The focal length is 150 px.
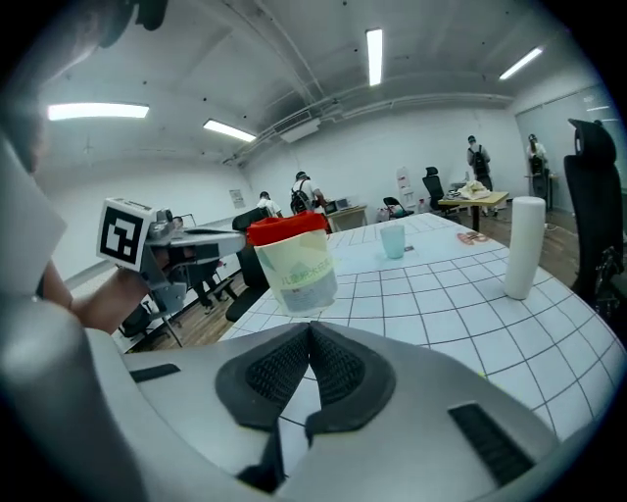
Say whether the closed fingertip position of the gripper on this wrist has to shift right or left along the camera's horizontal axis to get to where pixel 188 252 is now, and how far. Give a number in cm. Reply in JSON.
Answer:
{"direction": "left", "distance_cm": 13.9}

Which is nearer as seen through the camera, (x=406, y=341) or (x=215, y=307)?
(x=406, y=341)

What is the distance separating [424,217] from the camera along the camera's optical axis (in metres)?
0.780

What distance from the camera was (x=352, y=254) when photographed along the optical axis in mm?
611

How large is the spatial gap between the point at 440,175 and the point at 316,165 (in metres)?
3.027

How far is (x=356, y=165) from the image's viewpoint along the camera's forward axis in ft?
10.592

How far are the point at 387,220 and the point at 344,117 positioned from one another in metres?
2.602

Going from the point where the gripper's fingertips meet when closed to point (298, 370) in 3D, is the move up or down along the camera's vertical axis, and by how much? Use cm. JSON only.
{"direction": "down", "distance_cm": 2.8}

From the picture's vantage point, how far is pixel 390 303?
0.922ft

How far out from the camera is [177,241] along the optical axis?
138 millimetres

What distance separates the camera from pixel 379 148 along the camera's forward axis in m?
2.906

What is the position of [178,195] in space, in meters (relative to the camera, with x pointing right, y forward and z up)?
(-2.757, 2.386, 1.114)

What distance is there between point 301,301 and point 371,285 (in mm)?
187

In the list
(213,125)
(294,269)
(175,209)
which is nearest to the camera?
(294,269)

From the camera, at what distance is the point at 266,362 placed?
5.8 cm

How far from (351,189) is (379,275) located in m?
3.522

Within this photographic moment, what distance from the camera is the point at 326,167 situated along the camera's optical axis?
3492 mm

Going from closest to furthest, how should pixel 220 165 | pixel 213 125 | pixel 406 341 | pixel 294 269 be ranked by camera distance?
1. pixel 406 341
2. pixel 294 269
3. pixel 213 125
4. pixel 220 165

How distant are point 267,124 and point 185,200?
268.3cm

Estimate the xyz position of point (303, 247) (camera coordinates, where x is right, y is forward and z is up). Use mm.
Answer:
(-15, 290, 3)

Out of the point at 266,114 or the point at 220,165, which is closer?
the point at 266,114

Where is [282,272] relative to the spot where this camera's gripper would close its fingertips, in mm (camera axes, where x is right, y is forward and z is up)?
(-51, 191, 6)

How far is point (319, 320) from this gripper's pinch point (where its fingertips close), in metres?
0.225

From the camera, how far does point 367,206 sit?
11.319 feet

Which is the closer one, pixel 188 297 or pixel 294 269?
pixel 294 269

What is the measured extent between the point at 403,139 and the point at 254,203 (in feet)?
14.908

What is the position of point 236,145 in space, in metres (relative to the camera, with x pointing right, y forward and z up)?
(-1.953, 3.195, 2.717)
